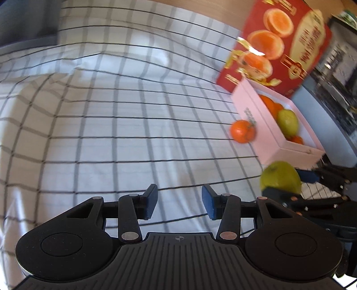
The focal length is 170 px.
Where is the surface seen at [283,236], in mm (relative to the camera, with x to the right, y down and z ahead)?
(45, 38, 53)

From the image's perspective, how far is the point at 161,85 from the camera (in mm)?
336

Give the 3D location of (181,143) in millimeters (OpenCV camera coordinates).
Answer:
(5, -5, 249)

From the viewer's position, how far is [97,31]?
0.246 meters

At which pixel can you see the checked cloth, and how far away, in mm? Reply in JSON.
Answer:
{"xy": [111, 125], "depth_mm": 228}

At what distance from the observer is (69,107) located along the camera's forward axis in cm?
21.9

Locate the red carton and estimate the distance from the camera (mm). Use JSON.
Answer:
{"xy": [279, 44], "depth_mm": 294}

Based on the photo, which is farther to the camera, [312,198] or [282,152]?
[312,198]

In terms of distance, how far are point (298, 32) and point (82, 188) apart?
0.538 meters

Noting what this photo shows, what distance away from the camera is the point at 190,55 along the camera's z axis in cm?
34.9

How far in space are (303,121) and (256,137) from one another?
0.704 ft

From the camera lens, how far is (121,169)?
192 mm

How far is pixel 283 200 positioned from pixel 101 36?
1.311 feet

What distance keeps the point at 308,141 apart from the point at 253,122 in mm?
202

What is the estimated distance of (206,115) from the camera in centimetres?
31.6

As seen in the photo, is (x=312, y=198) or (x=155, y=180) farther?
(x=312, y=198)

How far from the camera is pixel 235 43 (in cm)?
38.0

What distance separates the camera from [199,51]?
1.263 ft

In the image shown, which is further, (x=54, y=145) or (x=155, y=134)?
(x=155, y=134)

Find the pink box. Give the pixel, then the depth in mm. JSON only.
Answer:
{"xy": [274, 144], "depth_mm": 252}
